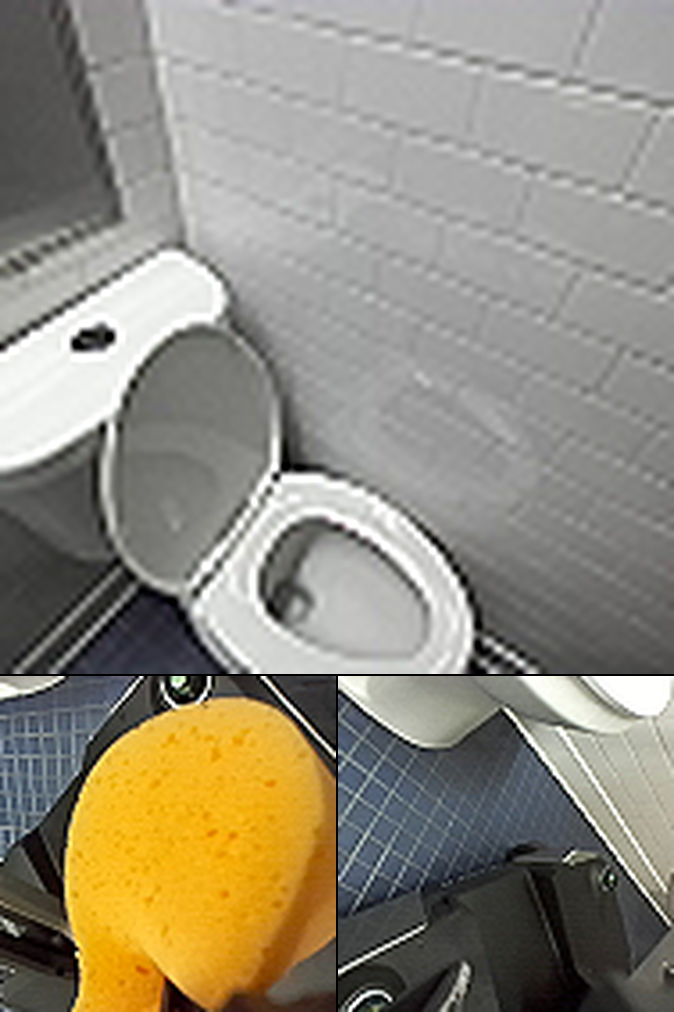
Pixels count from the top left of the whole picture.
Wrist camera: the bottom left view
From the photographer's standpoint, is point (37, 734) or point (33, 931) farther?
point (37, 734)

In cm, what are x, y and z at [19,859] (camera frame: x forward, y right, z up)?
(51.8, -25.6, -2.8)

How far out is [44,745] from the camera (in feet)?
2.602

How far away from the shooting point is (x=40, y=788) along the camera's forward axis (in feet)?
2.729

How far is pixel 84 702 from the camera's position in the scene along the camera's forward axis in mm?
715

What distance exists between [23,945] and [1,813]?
0.777 metres

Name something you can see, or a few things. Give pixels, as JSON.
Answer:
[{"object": "sponge", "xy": [209, 856]}]

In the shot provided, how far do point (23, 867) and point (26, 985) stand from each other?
0.859 ft

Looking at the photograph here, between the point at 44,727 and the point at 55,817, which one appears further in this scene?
the point at 44,727

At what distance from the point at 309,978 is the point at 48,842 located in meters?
0.434

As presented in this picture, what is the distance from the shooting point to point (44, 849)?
1.749 feet

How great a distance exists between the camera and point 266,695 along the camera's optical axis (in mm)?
304

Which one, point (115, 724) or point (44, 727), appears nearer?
point (115, 724)

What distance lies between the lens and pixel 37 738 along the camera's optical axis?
2.621ft

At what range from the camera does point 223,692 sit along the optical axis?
0.315m

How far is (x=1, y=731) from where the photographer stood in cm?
84.6

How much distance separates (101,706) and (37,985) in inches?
23.76

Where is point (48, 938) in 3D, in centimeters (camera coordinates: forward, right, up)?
(29.6, -11.7, -9.3)
